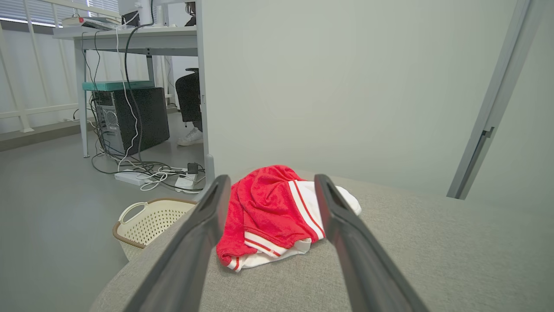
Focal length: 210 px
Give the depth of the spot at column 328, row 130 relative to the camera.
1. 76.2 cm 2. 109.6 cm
1.
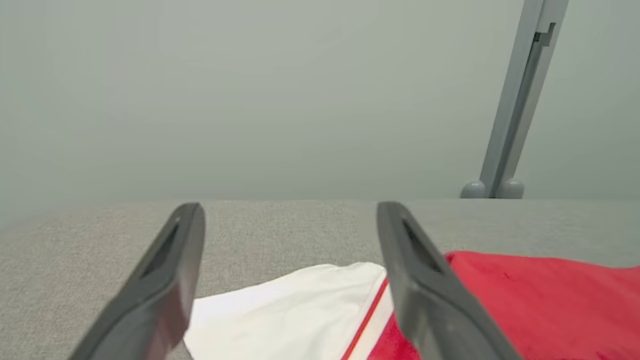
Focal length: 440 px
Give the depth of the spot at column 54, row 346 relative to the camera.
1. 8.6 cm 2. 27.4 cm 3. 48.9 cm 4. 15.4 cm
2.
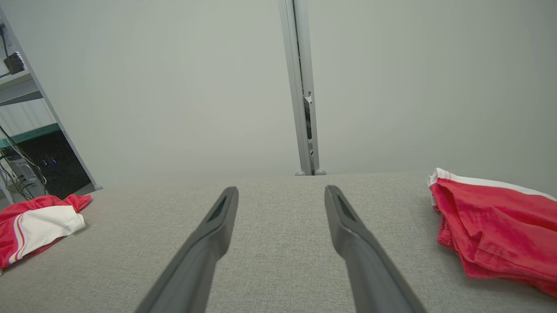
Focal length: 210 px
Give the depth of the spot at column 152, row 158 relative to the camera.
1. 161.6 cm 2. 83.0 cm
2.
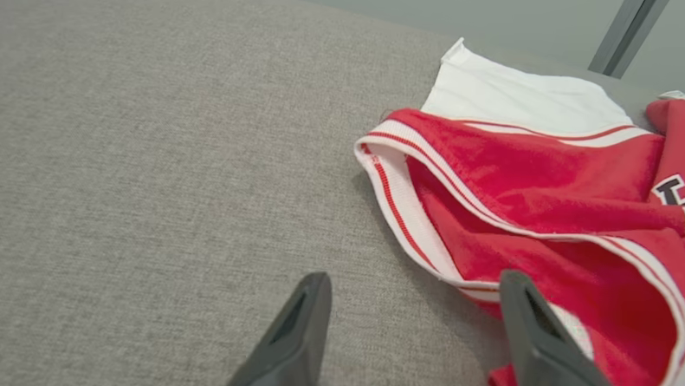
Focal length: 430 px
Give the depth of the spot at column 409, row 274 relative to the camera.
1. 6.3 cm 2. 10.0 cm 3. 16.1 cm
3.
